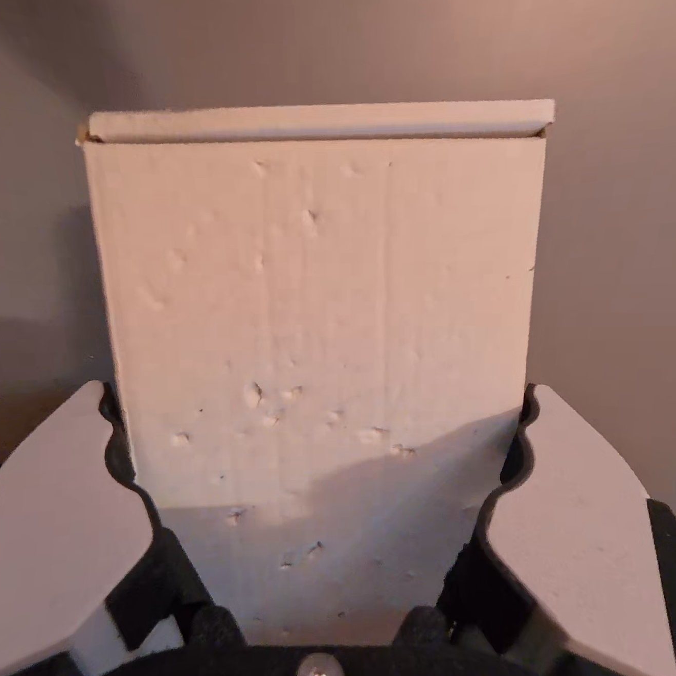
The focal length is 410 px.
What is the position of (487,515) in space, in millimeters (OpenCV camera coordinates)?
(28, 34, 74)

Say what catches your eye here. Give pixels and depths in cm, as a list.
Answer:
- closed white mailer box (307, 303): 10.2 cm

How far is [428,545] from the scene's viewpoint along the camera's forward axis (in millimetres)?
116

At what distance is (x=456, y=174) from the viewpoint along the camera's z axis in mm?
102

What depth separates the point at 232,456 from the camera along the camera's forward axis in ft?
0.343

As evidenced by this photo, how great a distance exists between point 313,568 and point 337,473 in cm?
3.2

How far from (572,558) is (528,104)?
9.4 centimetres

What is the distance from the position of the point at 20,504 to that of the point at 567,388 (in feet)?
0.766

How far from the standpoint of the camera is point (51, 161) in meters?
0.148

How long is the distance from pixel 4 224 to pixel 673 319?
11.61 inches

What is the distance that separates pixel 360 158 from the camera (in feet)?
0.325

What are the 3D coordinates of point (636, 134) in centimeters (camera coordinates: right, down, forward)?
(11.6, -7.6, 18.0)

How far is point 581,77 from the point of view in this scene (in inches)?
6.67

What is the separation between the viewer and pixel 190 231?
3.80 inches

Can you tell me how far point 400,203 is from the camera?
0.101 meters
